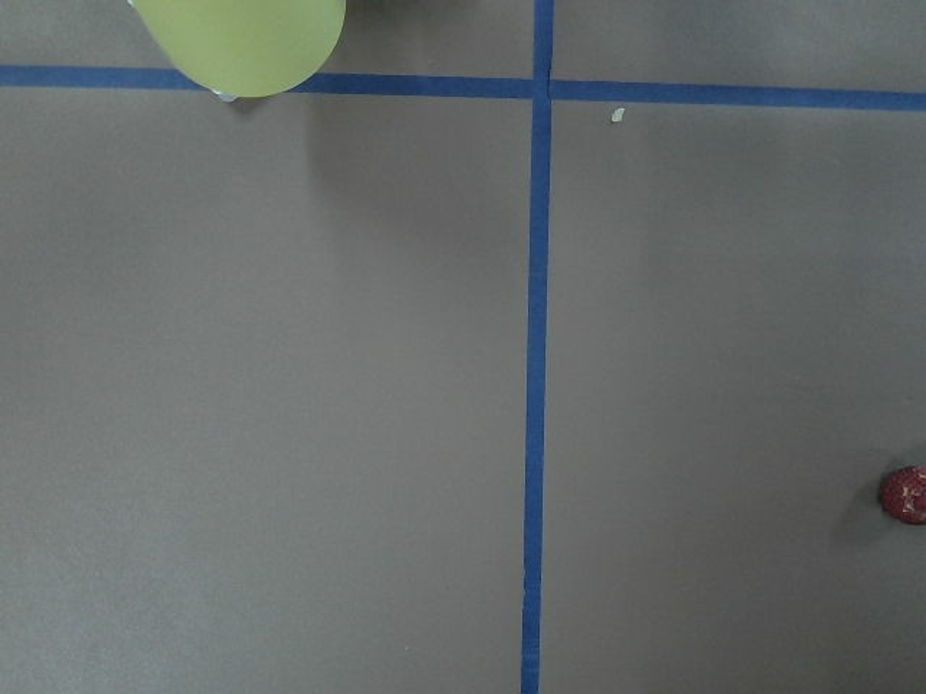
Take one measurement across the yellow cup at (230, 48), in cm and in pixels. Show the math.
Physical size: about 6.0 cm
Opposite edges: (164, 48), (333, 48)
Size in the image = 333 - 164 = 169 px
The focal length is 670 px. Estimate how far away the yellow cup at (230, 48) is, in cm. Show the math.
Distance = focal length * physical size / size in the image = 670 * 6.0 / 169 = 23.8 cm
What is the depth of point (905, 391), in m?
0.365
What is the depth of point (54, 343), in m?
0.336
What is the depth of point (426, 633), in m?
0.362
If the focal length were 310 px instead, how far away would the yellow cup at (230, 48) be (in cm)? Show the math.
Distance = focal length * physical size / size in the image = 310 * 6.0 / 169 = 11.0 cm
